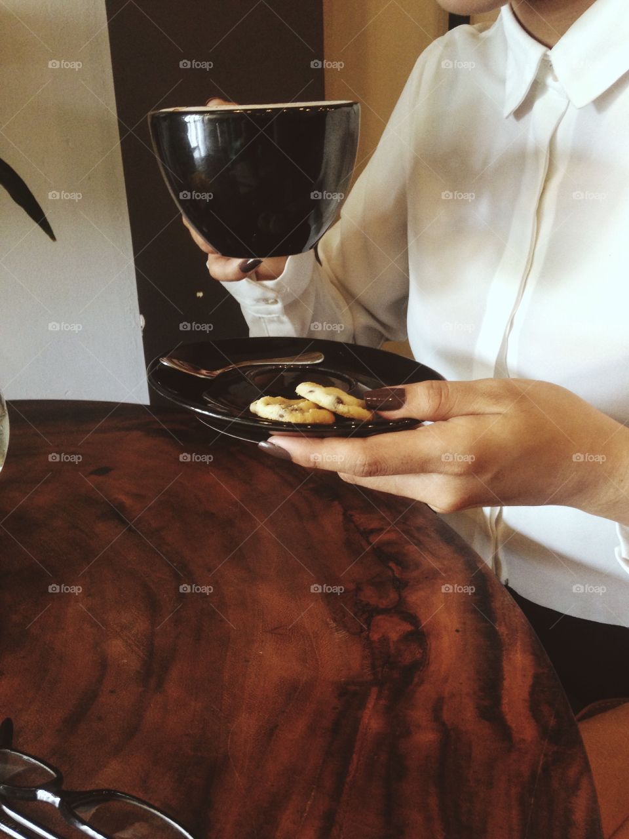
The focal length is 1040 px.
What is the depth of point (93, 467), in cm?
68.4
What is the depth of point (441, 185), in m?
0.78
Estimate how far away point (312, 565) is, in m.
0.57
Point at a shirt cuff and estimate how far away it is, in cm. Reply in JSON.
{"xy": [275, 288], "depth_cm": 74.8}
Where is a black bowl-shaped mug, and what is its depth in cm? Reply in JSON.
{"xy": [257, 172], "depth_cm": 52.8}
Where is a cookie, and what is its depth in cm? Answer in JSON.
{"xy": [291, 410], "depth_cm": 56.8}
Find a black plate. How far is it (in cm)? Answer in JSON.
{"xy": [280, 381], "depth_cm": 64.7}
